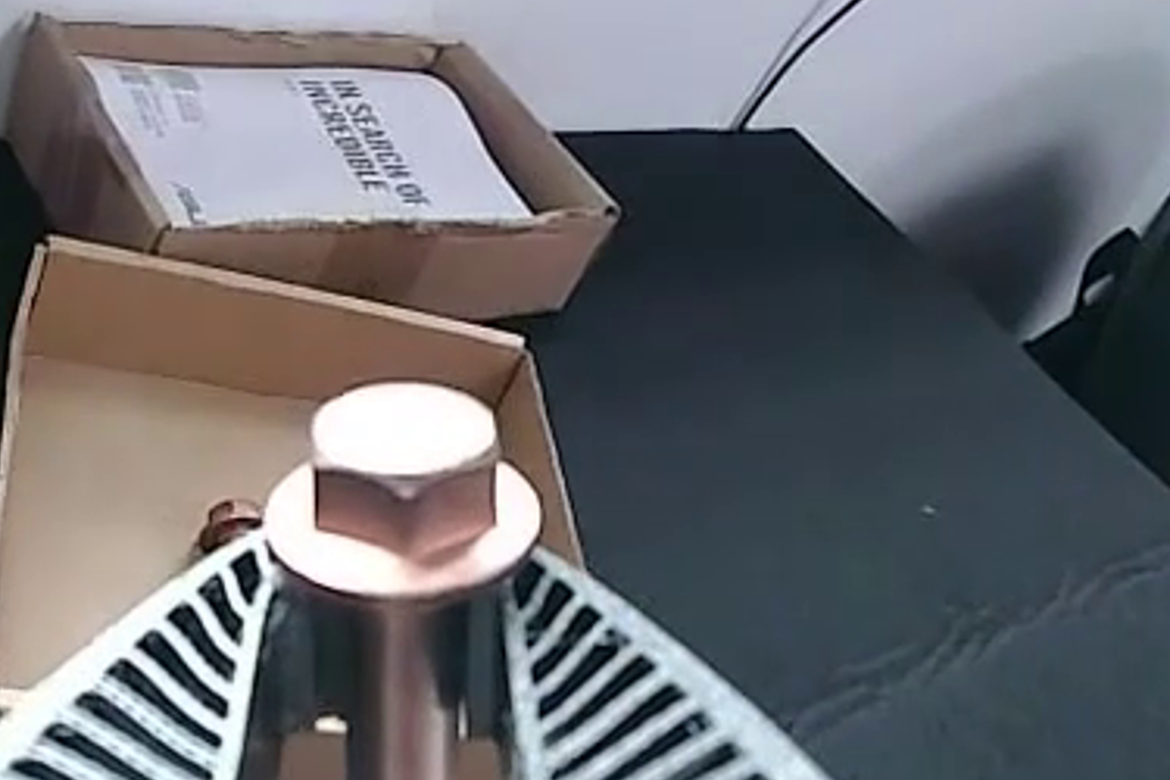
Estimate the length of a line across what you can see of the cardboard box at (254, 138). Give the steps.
Physical span ≈ 21.6 cm
Edge pixels: (14, 88), (615, 213)
Apparent span = √((615 - 14)² + (213 - 88)²) = 614 px
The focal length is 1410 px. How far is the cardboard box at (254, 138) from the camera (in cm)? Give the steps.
Distance from the camera = focal length × physical span / apparent span = 1410 × 21.6 / 614 = 49.6 cm
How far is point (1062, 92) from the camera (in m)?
0.915
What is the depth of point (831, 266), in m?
0.719
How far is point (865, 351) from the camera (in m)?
0.667
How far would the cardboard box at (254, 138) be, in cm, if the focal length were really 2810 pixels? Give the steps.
Distance from the camera = focal length × physical span / apparent span = 2810 × 21.6 / 614 = 98.9 cm
